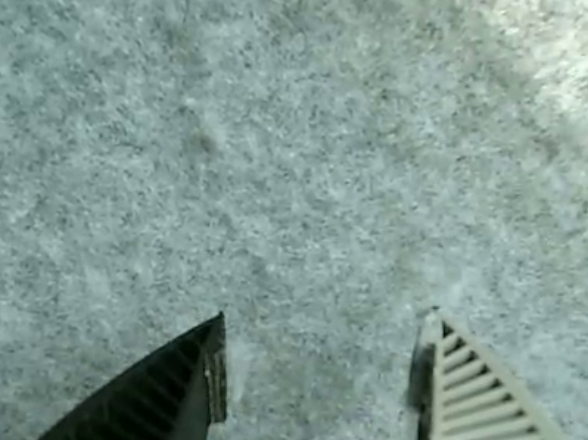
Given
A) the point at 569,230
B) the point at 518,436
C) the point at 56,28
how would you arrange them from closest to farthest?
the point at 518,436 → the point at 56,28 → the point at 569,230

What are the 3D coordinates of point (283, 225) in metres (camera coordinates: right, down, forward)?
(-0.002, 0.001, 0.148)

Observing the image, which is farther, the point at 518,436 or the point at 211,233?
the point at 211,233

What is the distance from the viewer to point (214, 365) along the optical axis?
0.408 ft

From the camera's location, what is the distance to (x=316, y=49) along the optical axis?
0.136 m

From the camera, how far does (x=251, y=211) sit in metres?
0.146

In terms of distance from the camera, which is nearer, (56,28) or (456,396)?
(456,396)

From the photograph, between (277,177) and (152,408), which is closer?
(152,408)

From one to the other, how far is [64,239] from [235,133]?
0.148 ft

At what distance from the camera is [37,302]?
5.89 inches

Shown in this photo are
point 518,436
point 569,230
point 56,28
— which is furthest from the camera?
point 569,230

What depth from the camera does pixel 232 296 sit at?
0.153m

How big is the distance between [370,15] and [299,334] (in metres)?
0.073

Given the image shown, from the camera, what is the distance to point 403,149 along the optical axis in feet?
0.472

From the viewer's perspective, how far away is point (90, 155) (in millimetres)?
140

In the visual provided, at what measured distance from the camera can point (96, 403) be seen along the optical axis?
0.103 meters

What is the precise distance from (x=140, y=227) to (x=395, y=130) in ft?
0.194

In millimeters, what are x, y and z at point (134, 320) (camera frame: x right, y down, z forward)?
(-37, 23, 153)

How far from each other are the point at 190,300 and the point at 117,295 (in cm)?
1.7

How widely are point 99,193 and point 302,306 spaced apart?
0.053 meters

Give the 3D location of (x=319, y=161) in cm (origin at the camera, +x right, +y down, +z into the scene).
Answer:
(0.5, -1.3, 14.3)

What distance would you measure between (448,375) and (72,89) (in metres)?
0.092

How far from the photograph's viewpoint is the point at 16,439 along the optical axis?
0.160 meters
